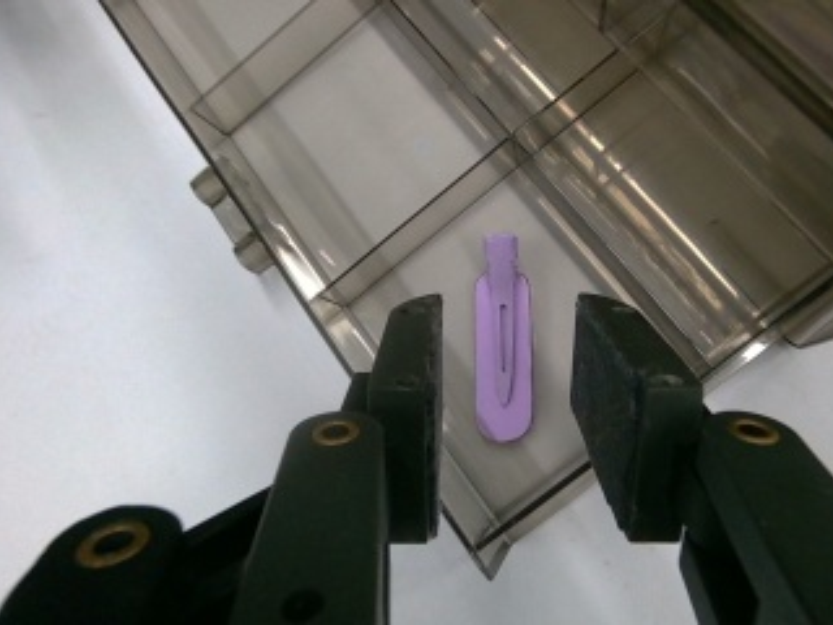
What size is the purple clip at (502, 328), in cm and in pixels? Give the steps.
Physical size ≈ 5.3 cm
Opposite edges: (500, 235), (505, 441)
Size in the image = √((505 - 500)² + (441 - 235)²) = 206 px
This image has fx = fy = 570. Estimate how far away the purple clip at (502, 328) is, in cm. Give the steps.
Depth = focal length · physical size / size in the image = 570 · 5.3 / 206 = 14.7 cm
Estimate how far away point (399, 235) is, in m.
0.16
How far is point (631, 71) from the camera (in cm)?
15.6
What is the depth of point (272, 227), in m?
0.15
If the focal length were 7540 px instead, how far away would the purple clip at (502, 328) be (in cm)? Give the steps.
Depth = focal length · physical size / size in the image = 7540 · 5.3 / 206 = 194.0 cm
